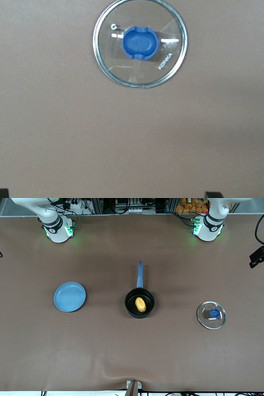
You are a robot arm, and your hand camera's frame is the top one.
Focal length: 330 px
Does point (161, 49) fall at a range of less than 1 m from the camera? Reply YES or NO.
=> YES
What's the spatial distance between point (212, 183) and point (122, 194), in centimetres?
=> 18.1 cm
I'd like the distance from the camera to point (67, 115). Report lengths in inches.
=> 25.3 in
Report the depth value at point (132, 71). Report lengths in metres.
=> 0.622 m
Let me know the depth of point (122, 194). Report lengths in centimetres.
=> 67.0 cm
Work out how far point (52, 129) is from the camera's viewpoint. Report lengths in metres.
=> 0.648 m
